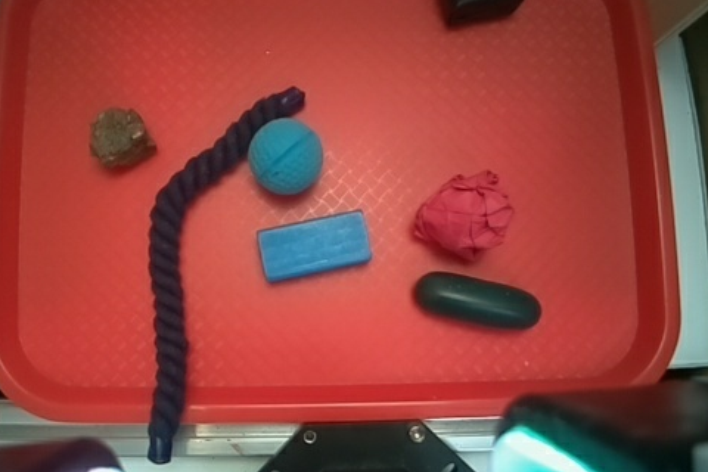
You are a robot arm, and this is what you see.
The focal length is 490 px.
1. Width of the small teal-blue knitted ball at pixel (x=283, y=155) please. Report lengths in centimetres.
The real width of the small teal-blue knitted ball at pixel (x=283, y=155) is roughly 3.9 cm.
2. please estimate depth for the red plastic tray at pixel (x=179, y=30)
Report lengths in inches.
The red plastic tray at pixel (x=179, y=30) lies at roughly 11.5 in from the camera.
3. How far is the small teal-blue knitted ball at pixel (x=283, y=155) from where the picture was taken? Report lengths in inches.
The camera sees the small teal-blue knitted ball at pixel (x=283, y=155) at a depth of 10.0 in.
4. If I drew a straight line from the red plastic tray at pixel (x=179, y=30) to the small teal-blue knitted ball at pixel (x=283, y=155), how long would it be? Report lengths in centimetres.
The segment joining the red plastic tray at pixel (x=179, y=30) and the small teal-blue knitted ball at pixel (x=283, y=155) has a length of 12.0 cm.
